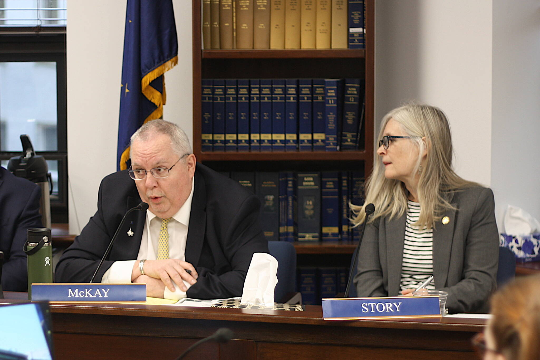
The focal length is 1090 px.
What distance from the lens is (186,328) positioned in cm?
264

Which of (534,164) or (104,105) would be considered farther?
(104,105)

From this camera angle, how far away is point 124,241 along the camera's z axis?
4098 millimetres

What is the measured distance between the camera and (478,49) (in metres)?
4.68

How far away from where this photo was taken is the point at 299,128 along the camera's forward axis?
5.67m

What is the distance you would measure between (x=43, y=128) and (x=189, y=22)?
1.38 m

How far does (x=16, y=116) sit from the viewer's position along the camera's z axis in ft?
22.8

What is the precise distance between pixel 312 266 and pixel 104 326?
3.37 m

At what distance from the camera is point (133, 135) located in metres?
4.12

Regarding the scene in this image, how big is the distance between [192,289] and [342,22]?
7.74ft

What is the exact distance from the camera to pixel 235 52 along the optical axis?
552 centimetres

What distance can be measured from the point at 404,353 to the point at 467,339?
0.15 meters

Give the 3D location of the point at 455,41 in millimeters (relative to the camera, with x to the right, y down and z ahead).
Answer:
(849, -634, 4988)

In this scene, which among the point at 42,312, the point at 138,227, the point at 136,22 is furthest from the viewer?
the point at 136,22

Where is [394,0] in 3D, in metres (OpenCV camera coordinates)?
(0.72, -1.03, 6.26)

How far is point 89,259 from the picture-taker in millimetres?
4043

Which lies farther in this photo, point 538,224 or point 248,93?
point 248,93

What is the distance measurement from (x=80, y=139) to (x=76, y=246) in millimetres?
2173

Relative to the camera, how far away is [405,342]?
2486mm

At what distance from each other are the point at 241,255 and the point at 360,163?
2.10 meters

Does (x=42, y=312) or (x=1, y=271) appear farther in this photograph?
(x=1, y=271)

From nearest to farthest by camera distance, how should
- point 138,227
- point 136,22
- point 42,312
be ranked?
point 42,312, point 138,227, point 136,22

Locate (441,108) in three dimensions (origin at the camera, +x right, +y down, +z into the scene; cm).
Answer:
(82, -34, 524)
